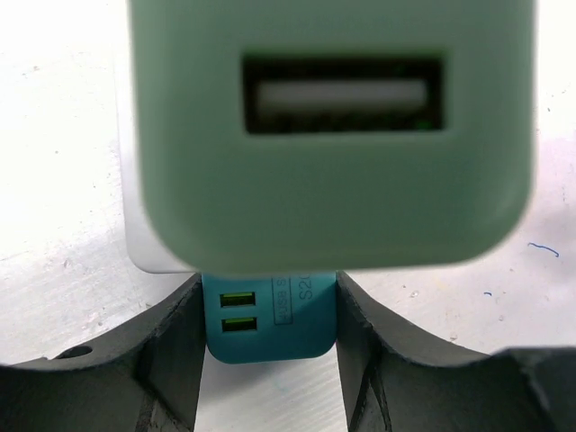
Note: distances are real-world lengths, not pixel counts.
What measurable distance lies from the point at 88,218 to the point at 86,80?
5.4 centimetres

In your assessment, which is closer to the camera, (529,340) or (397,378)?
(397,378)

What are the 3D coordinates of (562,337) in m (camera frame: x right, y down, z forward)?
(0.160, 0.071, 0.207)

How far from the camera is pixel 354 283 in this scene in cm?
12.5

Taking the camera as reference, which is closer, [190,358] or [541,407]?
[541,407]

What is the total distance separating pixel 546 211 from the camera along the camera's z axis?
198 millimetres

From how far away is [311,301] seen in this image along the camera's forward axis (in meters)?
0.129

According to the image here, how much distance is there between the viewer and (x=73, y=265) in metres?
0.140

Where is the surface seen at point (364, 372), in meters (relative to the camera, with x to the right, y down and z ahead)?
(0.018, 0.040, 0.090)

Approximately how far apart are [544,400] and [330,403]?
158 mm

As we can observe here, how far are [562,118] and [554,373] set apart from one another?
0.219 m

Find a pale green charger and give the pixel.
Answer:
[333,180]

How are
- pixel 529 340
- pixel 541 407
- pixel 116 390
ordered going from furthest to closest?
pixel 529 340 → pixel 116 390 → pixel 541 407

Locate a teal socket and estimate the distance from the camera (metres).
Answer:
[271, 319], 0.127 metres

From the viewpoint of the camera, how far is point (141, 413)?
0.073 meters

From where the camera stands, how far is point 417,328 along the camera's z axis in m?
0.087

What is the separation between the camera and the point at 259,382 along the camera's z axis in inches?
6.39

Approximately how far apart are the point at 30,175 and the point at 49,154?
0.035 ft

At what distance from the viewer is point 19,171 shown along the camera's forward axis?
13.3 cm
